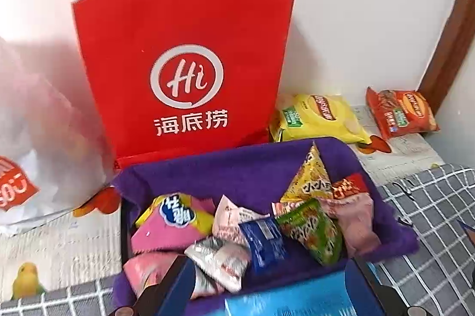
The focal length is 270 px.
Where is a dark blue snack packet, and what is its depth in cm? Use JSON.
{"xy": [264, 235], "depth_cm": 28.9}
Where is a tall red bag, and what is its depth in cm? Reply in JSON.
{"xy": [183, 53], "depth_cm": 24.3}
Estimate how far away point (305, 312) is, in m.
0.22
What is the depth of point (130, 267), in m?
0.22
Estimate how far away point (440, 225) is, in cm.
36.6
